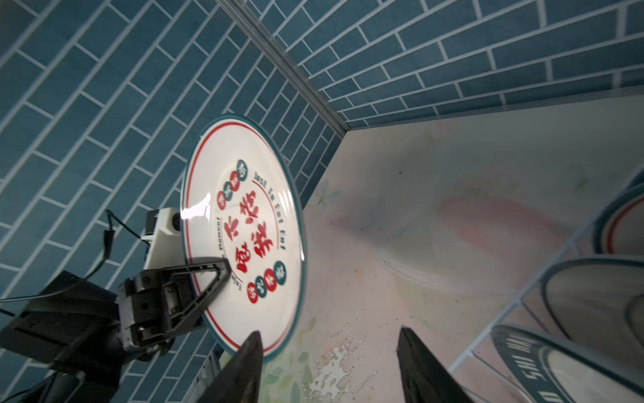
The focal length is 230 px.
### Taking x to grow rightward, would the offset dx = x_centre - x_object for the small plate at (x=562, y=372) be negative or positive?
Negative.

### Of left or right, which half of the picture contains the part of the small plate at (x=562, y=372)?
Right.

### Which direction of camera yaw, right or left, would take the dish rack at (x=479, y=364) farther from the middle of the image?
Left.

